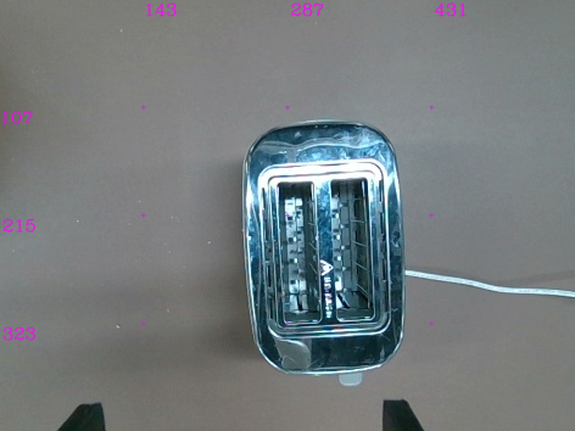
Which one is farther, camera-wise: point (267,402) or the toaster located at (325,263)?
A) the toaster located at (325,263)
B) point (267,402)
B
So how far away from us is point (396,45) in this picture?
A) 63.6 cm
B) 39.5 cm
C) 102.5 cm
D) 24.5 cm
A
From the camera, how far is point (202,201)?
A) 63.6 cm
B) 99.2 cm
A
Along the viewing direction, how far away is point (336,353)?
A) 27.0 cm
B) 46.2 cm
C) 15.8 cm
B
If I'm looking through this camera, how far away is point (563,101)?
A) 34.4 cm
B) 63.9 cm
B
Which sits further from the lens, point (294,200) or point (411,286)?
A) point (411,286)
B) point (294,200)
A
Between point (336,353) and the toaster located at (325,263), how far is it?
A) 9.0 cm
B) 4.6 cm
A
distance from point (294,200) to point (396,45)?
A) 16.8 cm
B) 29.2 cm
B
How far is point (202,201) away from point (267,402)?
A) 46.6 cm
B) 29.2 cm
B
